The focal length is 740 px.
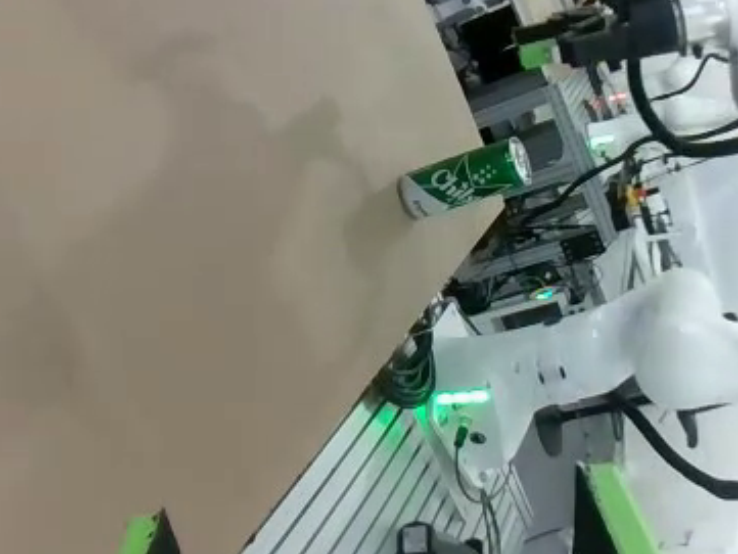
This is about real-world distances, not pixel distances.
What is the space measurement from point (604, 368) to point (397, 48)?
46.9cm

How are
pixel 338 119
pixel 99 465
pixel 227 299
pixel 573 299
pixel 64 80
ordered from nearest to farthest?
pixel 99 465 → pixel 64 80 → pixel 227 299 → pixel 338 119 → pixel 573 299

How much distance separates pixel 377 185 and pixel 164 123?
28.5 centimetres

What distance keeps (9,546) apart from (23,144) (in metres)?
0.220

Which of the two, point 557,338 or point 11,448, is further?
point 557,338

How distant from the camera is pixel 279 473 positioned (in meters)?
0.503

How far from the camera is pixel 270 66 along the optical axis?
0.630 meters

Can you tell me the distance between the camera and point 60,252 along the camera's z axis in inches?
15.53

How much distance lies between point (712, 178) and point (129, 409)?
3.126 m

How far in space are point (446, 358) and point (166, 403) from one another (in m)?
0.597

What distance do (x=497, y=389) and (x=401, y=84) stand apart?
0.403m

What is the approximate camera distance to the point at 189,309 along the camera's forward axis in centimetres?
47.3

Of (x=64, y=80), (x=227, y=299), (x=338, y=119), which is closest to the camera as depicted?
(x=64, y=80)

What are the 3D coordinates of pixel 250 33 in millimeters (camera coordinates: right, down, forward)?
(-101, -209, 610)

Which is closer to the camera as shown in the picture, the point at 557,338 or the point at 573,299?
the point at 557,338

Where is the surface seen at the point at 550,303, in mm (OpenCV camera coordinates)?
(689, 100, 2761)

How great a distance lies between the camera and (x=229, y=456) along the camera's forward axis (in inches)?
18.41

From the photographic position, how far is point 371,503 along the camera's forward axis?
826 millimetres

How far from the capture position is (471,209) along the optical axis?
0.935 meters

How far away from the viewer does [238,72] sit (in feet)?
1.918

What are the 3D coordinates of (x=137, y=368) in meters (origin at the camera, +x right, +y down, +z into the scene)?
(-0.136, 0.054, 0.422)

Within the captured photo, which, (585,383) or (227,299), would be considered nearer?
(227,299)

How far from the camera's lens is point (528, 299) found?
2.822 metres
